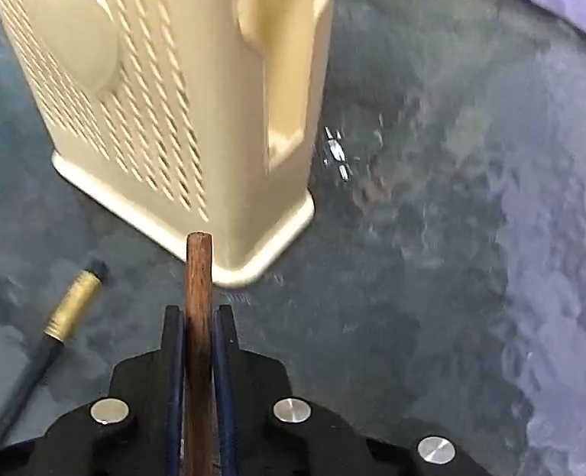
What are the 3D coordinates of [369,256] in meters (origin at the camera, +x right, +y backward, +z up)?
(0.034, -0.210, -0.008)

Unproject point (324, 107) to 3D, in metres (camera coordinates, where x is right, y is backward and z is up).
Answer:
(0.020, -0.277, 0.078)

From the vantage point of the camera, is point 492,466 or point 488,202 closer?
point 492,466

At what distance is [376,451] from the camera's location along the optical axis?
77 millimetres

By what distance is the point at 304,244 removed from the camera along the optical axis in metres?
0.212

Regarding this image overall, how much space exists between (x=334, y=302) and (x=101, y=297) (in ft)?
0.321

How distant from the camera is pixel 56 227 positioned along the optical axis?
0.209 m

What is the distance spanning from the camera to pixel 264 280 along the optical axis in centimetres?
19.8

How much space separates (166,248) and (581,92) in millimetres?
335

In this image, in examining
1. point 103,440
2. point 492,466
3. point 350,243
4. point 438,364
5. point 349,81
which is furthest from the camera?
point 349,81

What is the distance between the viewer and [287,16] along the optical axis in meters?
0.123

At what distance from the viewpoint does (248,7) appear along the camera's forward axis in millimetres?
104

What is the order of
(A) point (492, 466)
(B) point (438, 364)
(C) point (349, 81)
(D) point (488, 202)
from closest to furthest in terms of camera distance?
(A) point (492, 466), (B) point (438, 364), (D) point (488, 202), (C) point (349, 81)

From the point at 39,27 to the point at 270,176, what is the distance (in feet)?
0.339

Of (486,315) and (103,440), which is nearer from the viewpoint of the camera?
(103,440)

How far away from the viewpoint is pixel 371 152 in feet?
0.831

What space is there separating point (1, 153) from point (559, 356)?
318 millimetres

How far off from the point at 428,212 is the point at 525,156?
90mm

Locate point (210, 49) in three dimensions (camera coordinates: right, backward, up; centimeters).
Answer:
(-1.9, -10.7, 4.6)

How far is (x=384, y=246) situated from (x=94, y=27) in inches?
5.98

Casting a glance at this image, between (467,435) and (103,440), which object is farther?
(467,435)

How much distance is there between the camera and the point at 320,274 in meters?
0.202

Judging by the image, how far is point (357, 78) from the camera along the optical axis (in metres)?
0.301
